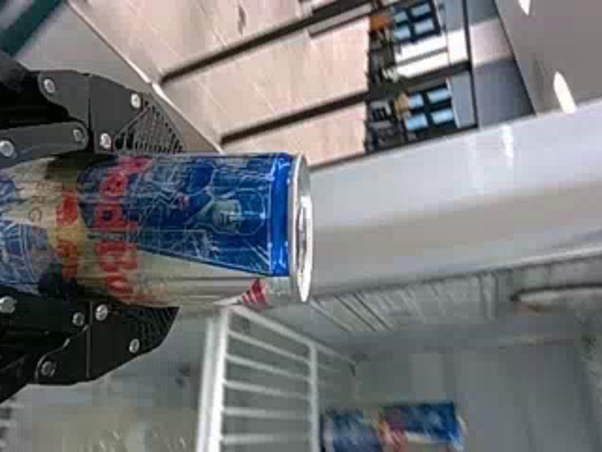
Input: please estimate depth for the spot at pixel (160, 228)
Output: approximately 13.0 cm
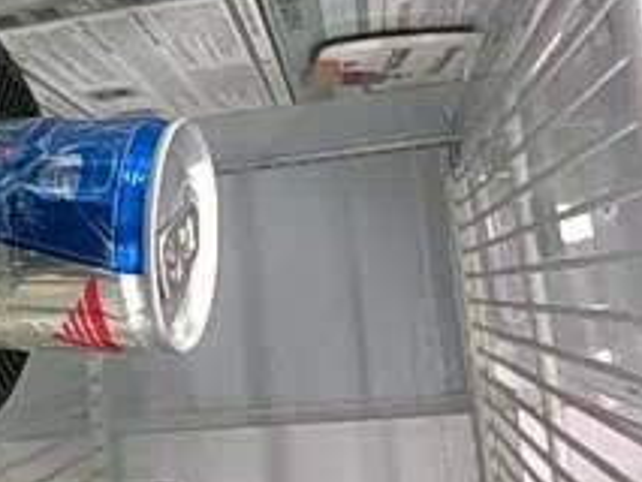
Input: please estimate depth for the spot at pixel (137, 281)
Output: approximately 12.0 cm
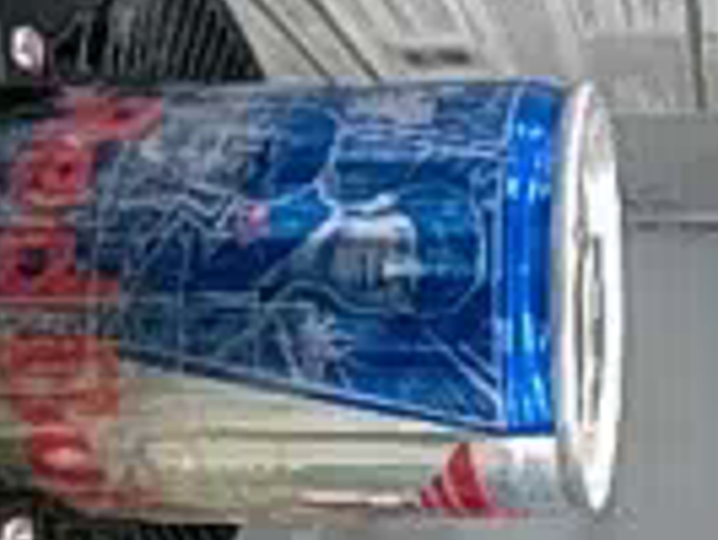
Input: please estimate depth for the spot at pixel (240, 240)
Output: approximately 13.6 cm
